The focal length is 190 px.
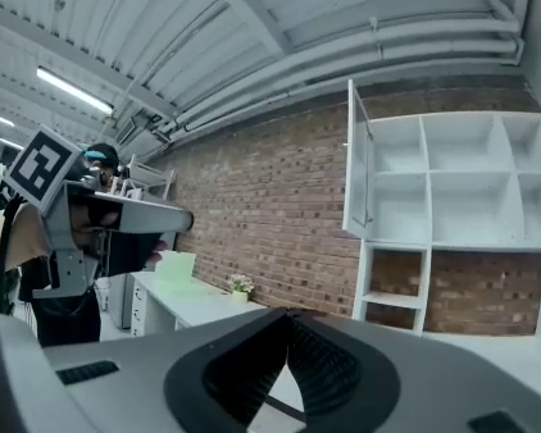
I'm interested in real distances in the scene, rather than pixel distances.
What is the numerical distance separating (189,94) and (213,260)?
7.020ft

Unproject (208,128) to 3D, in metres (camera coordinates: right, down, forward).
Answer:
(-0.878, -1.213, 2.507)

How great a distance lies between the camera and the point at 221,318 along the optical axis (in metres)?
0.991

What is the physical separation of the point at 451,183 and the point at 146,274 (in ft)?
7.361

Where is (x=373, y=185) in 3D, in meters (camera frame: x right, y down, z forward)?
(0.516, -0.158, 0.882)

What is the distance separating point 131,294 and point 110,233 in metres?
2.205

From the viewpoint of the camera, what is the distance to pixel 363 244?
2.637 ft

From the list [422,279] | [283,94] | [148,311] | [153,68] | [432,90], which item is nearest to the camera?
[422,279]

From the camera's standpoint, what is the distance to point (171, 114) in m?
2.472

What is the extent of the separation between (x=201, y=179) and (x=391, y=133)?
2006 millimetres

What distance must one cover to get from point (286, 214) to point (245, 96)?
3.981ft

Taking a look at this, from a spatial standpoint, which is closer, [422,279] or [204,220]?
[422,279]

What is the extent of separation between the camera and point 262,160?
173.5 cm

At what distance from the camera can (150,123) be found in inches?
108.50

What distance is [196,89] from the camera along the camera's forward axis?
6.936 feet

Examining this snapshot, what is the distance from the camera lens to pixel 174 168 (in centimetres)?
280.6

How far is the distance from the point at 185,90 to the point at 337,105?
77.45 inches

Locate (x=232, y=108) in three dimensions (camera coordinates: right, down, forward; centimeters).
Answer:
(-40.4, -111.2, 182.8)

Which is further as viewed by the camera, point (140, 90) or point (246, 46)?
point (140, 90)

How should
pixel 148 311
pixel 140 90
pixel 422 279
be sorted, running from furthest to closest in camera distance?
pixel 140 90 > pixel 148 311 > pixel 422 279

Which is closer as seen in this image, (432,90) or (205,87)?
(432,90)

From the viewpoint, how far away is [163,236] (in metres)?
2.091

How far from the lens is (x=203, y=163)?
2.327 meters
